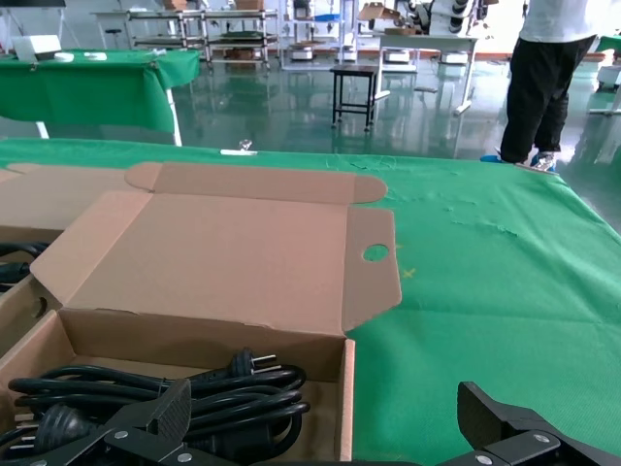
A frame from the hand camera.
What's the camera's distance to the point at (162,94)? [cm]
It's roughly 190.5 cm from the lens.

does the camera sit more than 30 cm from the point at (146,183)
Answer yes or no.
yes

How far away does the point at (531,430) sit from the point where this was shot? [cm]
That's 10.2 cm.

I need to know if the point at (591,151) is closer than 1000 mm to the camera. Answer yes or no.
no

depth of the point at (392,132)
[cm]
The depth is 291.8 cm.

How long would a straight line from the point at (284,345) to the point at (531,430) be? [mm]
Somewhere around 219 mm.

